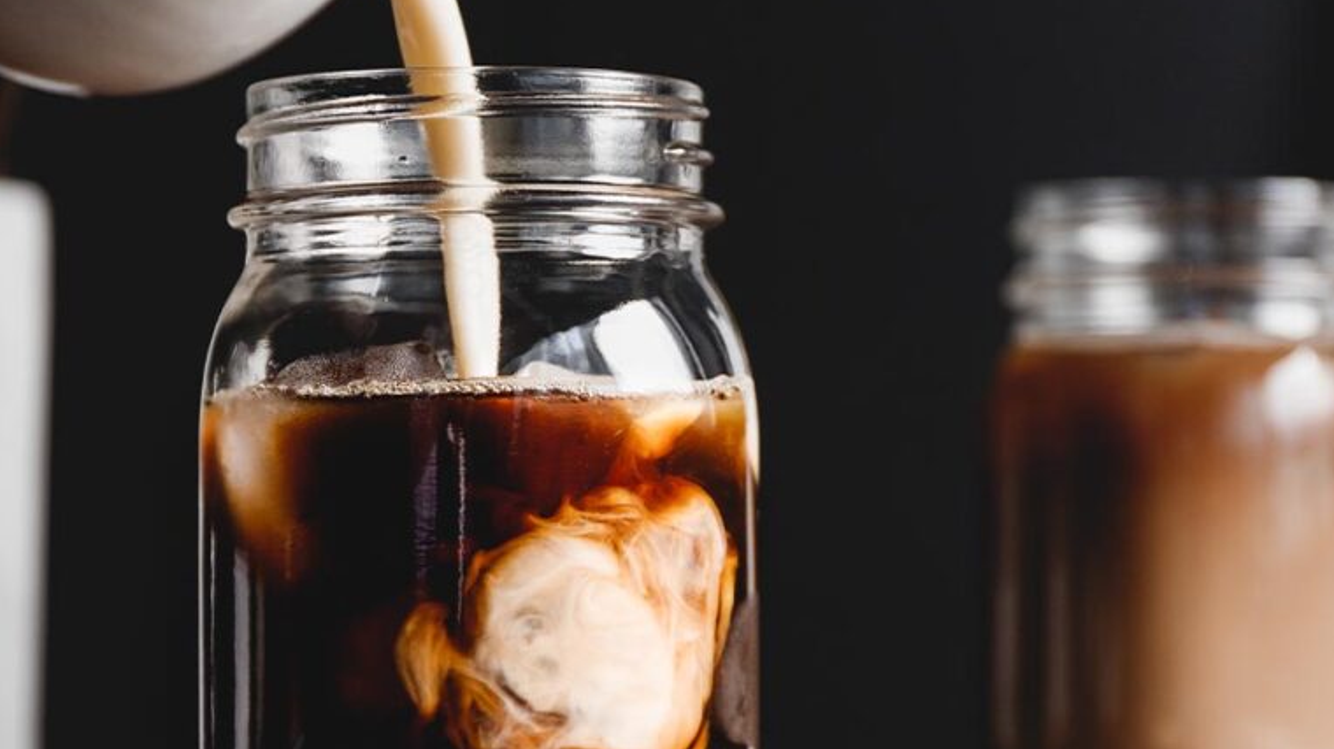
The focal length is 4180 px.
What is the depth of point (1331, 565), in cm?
78.8
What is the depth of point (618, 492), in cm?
60.4
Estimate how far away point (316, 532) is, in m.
0.604
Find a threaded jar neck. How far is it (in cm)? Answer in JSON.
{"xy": [516, 144], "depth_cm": 62.0}
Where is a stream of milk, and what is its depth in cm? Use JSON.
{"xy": [450, 53], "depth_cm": 63.9}
